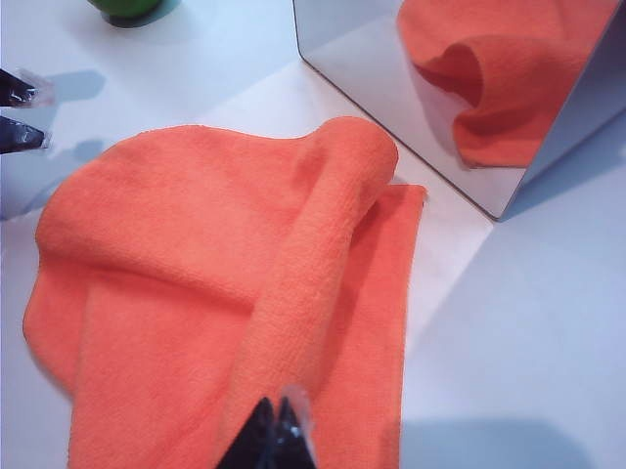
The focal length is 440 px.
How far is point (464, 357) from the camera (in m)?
0.229
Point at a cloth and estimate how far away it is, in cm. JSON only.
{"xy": [222, 268], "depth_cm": 24.9}
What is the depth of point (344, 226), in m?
0.212
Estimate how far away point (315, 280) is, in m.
0.201
